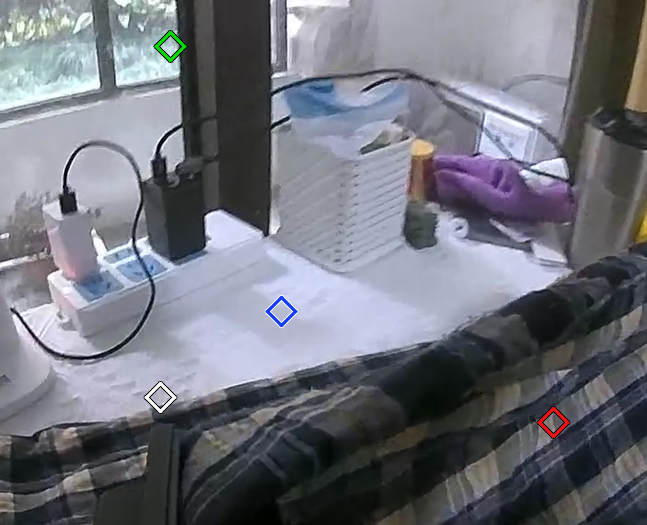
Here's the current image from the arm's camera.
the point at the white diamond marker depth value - 0.353 meters.
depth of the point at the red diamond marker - 0.176 meters.
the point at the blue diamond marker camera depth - 0.449 meters.
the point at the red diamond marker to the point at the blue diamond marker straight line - 0.297 meters.
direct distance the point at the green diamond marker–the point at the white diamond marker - 0.350 meters.
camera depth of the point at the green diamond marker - 0.507 meters.
